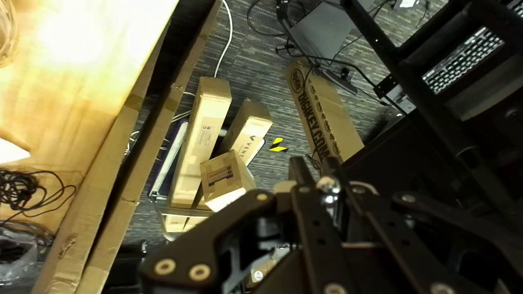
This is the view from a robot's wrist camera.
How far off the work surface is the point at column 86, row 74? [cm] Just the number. 0.0
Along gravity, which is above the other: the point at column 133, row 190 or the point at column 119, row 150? point at column 133, row 190
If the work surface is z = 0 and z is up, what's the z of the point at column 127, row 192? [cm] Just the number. 16.7
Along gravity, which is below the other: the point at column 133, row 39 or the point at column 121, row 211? point at column 133, row 39
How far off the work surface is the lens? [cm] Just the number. 46.9
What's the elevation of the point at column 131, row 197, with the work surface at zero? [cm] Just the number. 17.4
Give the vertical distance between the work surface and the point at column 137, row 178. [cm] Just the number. 13.1
